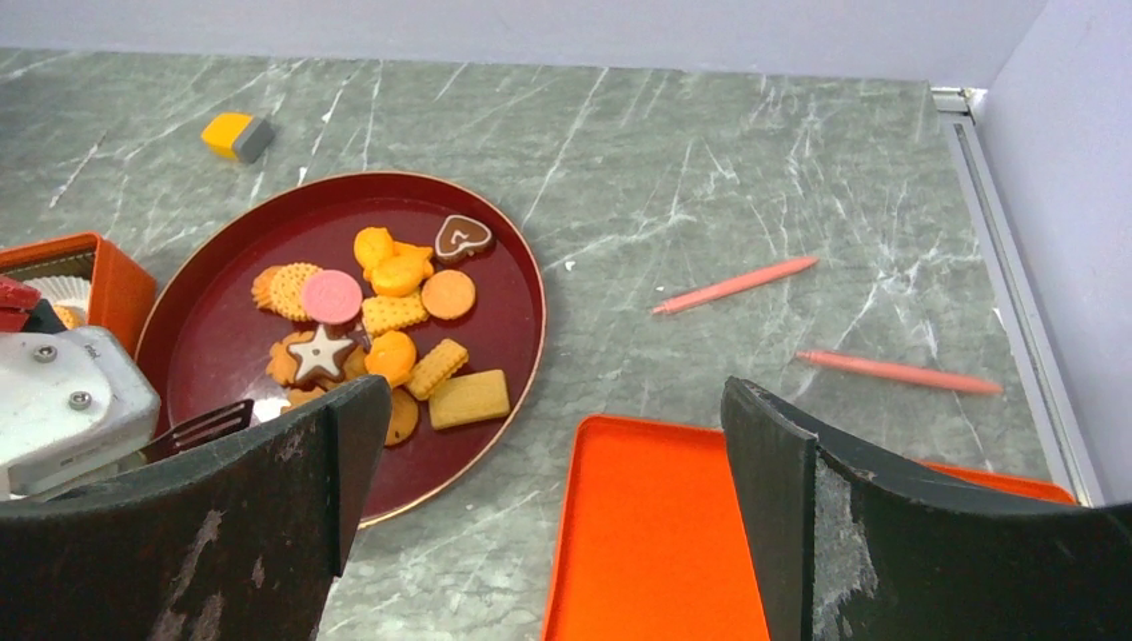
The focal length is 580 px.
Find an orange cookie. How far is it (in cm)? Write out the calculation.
Location: (450, 287)
Opposite edges: (422, 295), (475, 295)
Span in the image = 475 - 422 = 53 px
Physical span ≈ 4.1 cm
Distance = focal length * physical span / span in the image = 580 * 4.1 / 53 = 44.9 cm
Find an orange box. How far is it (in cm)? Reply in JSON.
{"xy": [80, 254], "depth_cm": 44.2}
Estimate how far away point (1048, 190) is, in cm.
48.7
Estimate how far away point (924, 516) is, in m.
0.06
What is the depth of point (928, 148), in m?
0.53
